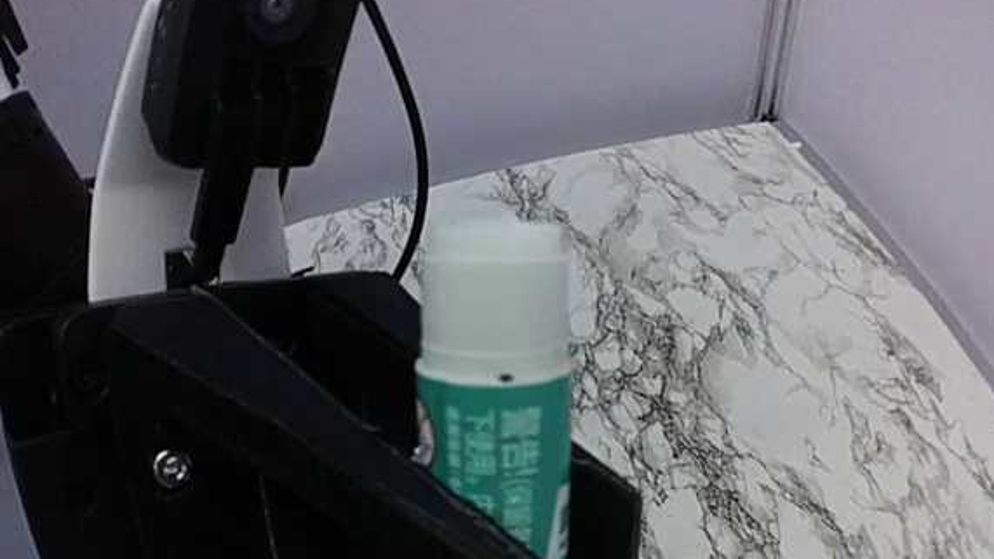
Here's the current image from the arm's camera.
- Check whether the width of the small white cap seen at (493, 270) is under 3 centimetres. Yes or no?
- yes
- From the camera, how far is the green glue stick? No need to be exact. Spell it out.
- six centimetres
